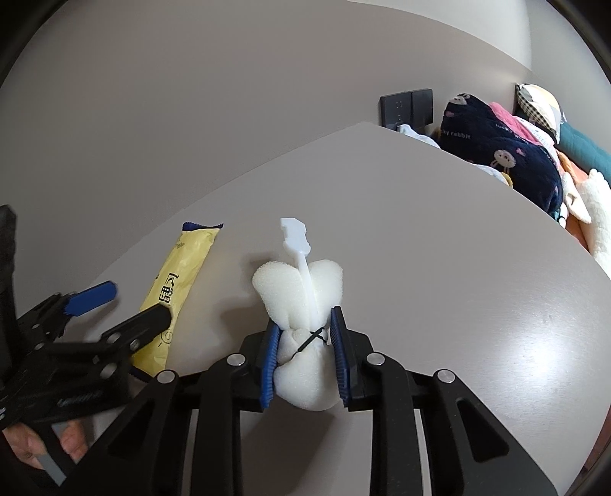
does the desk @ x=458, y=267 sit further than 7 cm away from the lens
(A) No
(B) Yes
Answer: (B) Yes
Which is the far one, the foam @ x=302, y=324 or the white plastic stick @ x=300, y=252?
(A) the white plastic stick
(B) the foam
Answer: (A) the white plastic stick
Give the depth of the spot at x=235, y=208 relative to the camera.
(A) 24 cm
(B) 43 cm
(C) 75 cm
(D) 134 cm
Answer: (A) 24 cm
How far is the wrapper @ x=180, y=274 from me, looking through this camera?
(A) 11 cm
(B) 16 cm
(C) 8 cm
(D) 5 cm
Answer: (B) 16 cm
